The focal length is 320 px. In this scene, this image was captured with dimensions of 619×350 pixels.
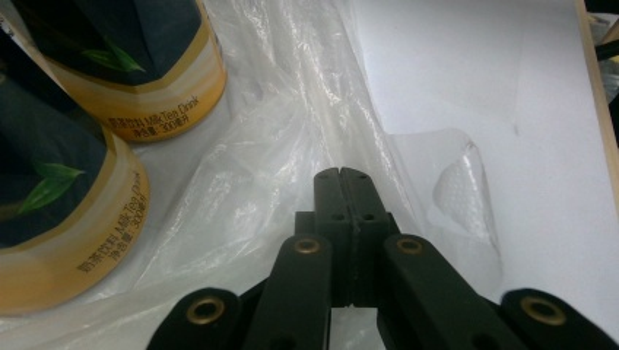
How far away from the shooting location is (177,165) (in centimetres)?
11.1

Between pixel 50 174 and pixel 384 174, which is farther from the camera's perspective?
pixel 384 174

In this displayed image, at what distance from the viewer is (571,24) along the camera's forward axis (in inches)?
6.75

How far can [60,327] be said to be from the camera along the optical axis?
0.079 meters

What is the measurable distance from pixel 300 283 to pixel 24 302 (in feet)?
0.249

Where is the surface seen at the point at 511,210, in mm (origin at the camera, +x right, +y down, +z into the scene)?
(77, 13, 119)

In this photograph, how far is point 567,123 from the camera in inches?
5.48

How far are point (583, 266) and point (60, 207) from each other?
160 millimetres

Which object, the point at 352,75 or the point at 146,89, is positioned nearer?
the point at 146,89

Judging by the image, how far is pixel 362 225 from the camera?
0.078 metres

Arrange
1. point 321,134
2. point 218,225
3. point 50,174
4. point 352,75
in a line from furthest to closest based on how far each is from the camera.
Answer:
1. point 352,75
2. point 321,134
3. point 218,225
4. point 50,174

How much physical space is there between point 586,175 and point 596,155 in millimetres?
13

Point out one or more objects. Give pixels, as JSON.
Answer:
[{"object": "clear film", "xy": [279, 146]}]

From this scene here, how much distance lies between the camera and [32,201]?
0.067 metres

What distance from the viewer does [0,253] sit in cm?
6.7

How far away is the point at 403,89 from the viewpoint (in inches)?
5.78

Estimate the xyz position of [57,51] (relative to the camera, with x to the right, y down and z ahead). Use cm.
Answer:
(-6.9, -3.4, 8.6)

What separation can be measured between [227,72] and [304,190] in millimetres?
61
